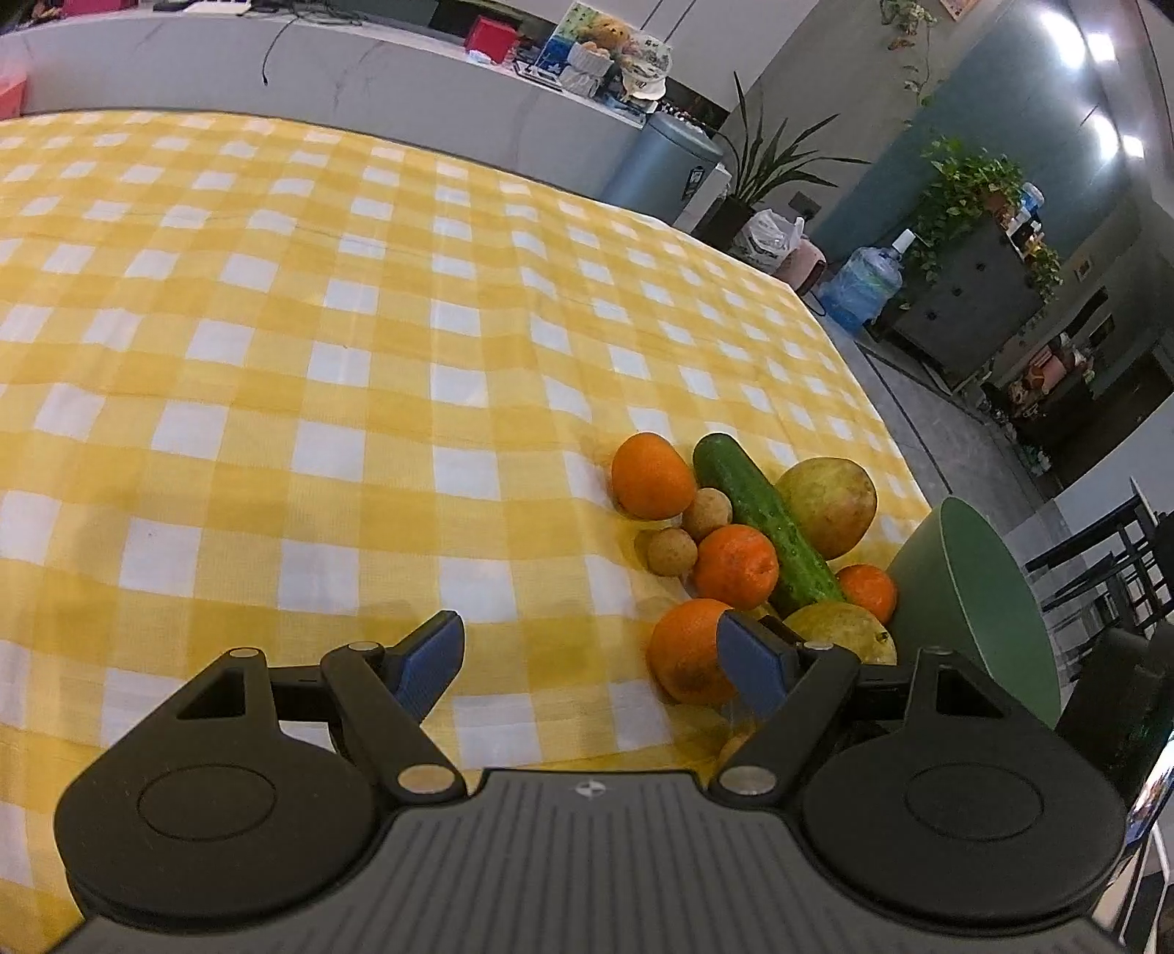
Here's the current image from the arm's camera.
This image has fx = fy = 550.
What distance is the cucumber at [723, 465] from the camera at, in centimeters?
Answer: 29.8 cm.
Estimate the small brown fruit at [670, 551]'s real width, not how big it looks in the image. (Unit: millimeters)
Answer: 24 mm.
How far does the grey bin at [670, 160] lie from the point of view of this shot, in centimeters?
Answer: 135.7 cm.
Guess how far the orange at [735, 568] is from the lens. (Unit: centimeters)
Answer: 25.3 cm.
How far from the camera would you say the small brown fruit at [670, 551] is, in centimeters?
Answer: 25.7 cm.
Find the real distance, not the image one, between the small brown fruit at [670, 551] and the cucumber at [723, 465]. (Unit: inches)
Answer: 2.7 in.
